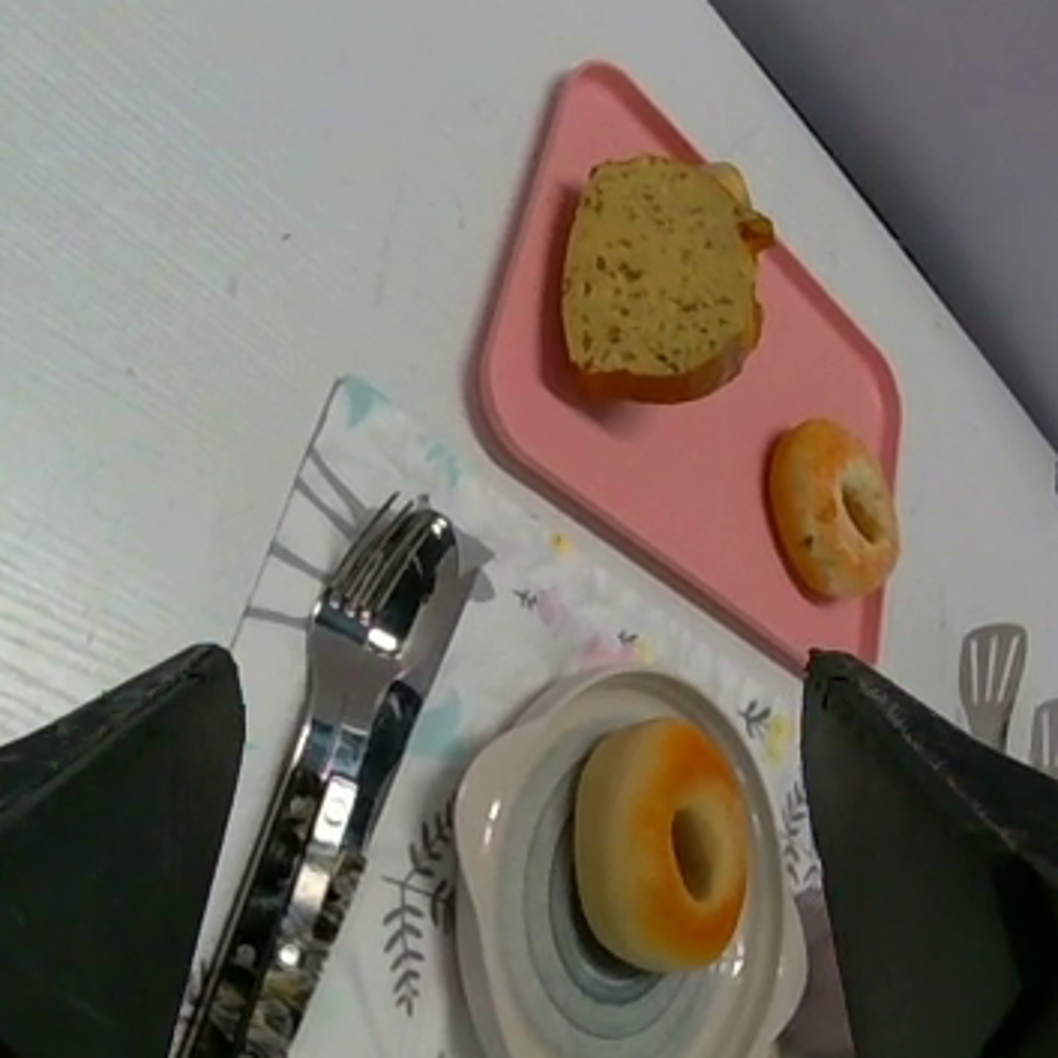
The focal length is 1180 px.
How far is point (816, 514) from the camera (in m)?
0.599
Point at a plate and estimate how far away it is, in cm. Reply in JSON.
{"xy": [612, 1056], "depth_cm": 45.7}
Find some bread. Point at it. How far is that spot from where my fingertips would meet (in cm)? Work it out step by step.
Where the fingertips would meet: at (516, 677), depth: about 14.9 cm
Bread: at (663, 241), depth: about 50.8 cm
Ahead = object depth - fingertip depth = 50.8 - 14.9 = 35.9 cm
Right of the fingertips: about 5.1 cm
Down from the fingertips: about -14.8 cm
Straight-line distance = sqrt(ahead^2 + right^2 + down^2) = sqrt(35.9^2 + 5.1^2 + (-14.8)^2) = 39.2 cm
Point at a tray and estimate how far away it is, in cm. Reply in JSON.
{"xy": [663, 481], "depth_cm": 55.4}
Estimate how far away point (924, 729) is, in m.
0.112
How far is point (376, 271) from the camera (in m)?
0.451
